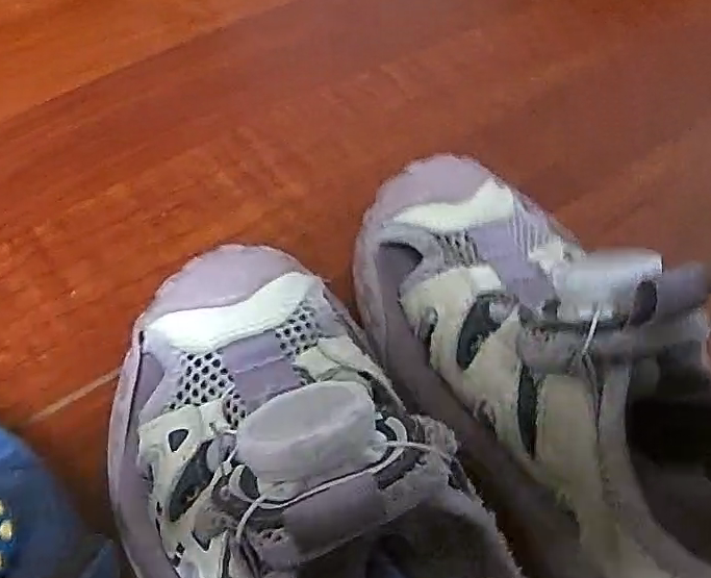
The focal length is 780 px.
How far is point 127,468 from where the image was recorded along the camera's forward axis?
21.3 cm

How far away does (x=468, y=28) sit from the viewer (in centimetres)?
37.2

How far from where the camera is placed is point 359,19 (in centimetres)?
36.6

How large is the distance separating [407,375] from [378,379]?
2.9cm

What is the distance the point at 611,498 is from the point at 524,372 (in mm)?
39

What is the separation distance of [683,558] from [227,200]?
0.20 metres

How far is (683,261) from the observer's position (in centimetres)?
30.5

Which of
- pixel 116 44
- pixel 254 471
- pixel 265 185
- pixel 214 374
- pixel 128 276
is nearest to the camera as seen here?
pixel 254 471

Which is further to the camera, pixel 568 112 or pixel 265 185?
pixel 568 112

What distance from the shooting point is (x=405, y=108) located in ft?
1.09

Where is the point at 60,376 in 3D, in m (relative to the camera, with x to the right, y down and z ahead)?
(-0.097, 0.028, 0.246)

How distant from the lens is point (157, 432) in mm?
206

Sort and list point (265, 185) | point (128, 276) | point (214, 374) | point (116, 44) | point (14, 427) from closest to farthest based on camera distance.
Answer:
point (214, 374) → point (14, 427) → point (128, 276) → point (265, 185) → point (116, 44)

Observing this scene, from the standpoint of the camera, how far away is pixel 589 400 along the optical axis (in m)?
0.18

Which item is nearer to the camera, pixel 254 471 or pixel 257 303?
pixel 254 471

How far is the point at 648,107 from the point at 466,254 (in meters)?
0.18

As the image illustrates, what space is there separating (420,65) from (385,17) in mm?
38

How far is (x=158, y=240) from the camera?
0.921 feet

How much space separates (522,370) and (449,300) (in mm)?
43

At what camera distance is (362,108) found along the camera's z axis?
330 millimetres

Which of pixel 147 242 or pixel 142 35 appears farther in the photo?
pixel 142 35

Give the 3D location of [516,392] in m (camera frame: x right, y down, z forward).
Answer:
(0.042, 0.026, 0.197)

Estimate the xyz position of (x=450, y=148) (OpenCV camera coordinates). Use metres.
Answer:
(0.040, -0.059, 0.322)
